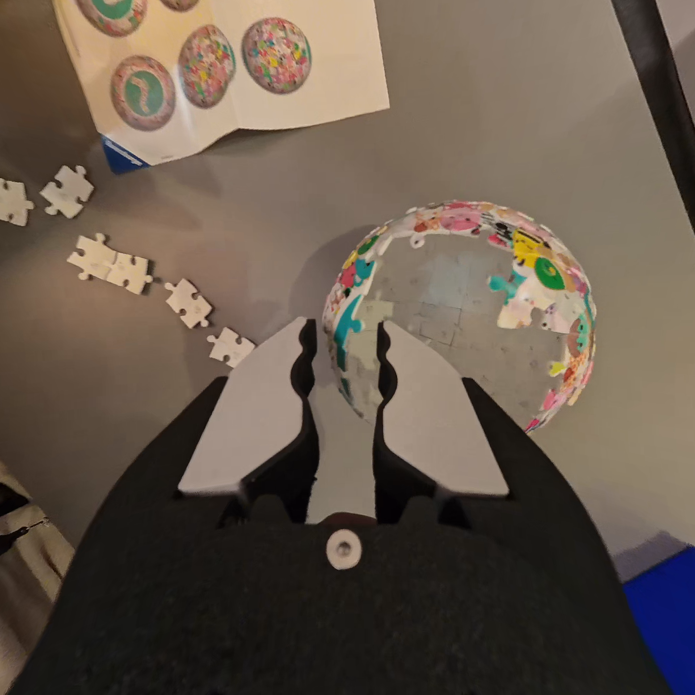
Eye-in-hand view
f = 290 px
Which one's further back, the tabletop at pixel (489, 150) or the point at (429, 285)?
The tabletop at pixel (489, 150)
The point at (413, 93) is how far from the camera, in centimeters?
Approx. 20.2 centimeters
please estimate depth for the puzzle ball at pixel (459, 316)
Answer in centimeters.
Approx. 10.9 centimeters
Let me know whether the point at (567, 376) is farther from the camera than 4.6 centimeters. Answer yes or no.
Yes
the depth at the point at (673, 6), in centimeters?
Approx. 19.1 centimeters
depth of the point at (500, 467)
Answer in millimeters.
Approx. 67 millimeters
